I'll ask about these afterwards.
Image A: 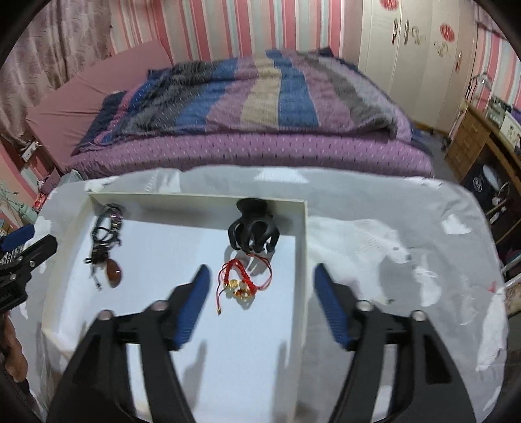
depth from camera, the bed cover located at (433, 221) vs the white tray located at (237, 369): farther
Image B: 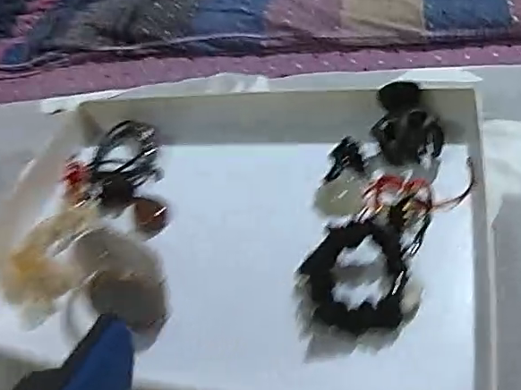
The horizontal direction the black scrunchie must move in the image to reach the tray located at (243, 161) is left.
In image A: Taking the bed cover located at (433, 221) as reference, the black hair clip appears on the left side in the photo.
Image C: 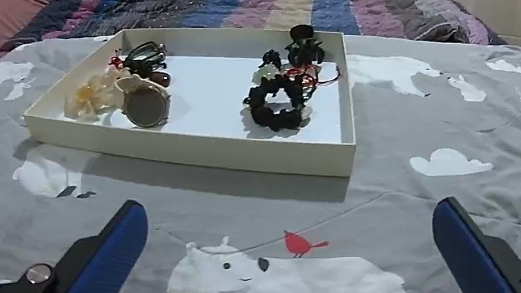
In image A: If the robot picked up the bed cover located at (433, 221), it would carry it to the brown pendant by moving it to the left in the frame.
